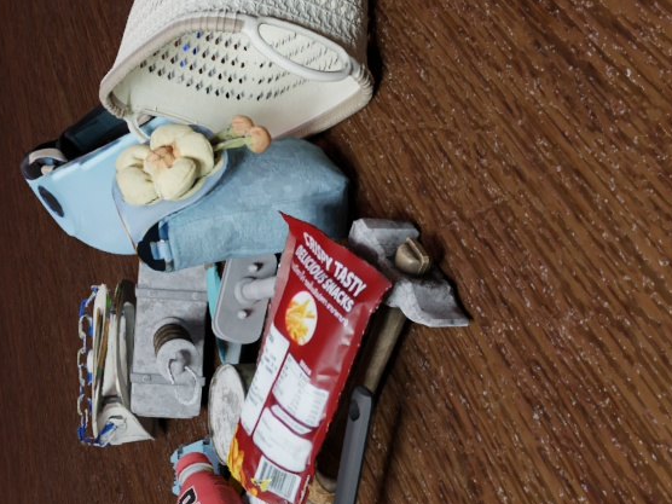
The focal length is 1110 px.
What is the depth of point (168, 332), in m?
1.057
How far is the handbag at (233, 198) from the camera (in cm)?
90.6
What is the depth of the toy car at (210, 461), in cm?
118.9
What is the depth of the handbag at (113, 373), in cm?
131.9
